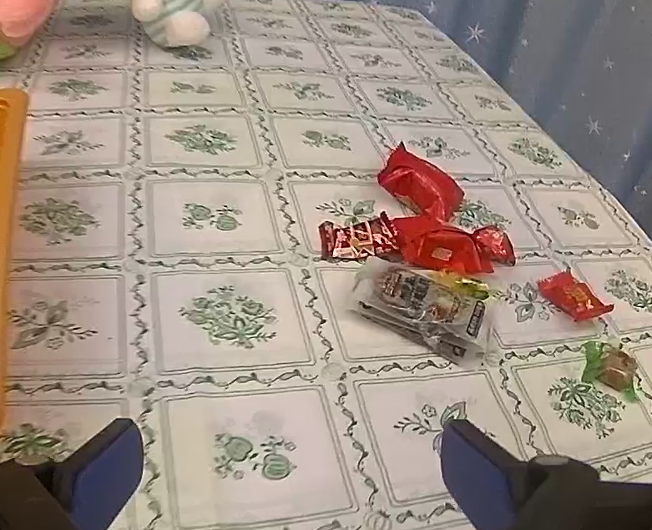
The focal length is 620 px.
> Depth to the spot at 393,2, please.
86 cm
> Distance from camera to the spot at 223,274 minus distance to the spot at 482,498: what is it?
26 cm
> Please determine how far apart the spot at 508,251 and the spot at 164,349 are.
24 cm
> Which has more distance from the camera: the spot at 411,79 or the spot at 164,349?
the spot at 411,79
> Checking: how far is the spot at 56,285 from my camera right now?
34 cm
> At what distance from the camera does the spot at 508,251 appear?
41 cm
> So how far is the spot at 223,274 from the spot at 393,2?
65 cm
